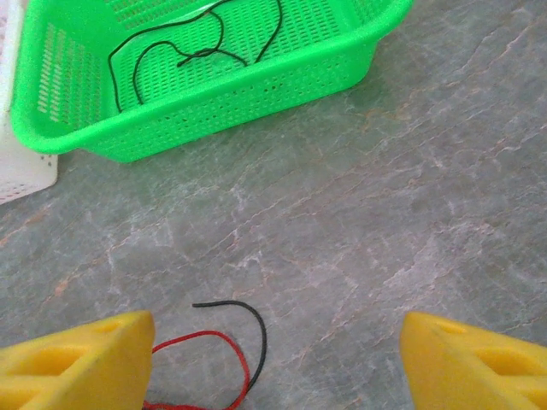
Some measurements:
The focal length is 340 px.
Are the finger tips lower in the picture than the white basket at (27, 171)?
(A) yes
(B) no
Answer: (A) yes
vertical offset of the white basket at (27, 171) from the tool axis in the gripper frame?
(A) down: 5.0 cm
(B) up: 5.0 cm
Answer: (A) down: 5.0 cm
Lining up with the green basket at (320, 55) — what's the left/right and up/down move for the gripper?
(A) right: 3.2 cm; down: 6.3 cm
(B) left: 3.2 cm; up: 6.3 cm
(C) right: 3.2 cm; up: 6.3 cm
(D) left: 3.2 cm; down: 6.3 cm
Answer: (C) right: 3.2 cm; up: 6.3 cm
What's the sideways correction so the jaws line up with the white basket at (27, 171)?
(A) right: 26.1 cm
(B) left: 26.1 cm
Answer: (B) left: 26.1 cm
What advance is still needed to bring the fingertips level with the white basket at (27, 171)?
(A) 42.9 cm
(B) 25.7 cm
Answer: (B) 25.7 cm
